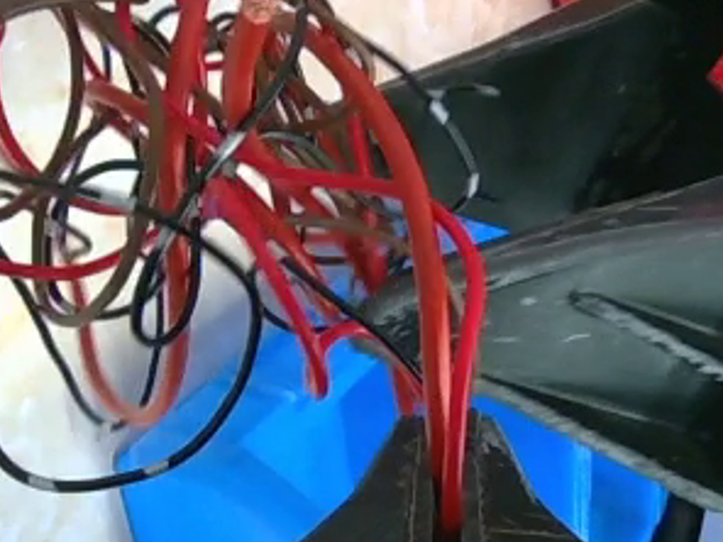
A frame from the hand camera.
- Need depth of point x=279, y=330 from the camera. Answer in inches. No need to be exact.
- 14 in
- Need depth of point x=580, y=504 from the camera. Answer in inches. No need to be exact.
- 16 in
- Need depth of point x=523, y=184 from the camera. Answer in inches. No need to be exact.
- 8 in
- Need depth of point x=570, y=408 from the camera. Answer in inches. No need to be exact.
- 6 in
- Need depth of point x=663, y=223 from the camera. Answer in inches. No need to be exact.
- 6 in
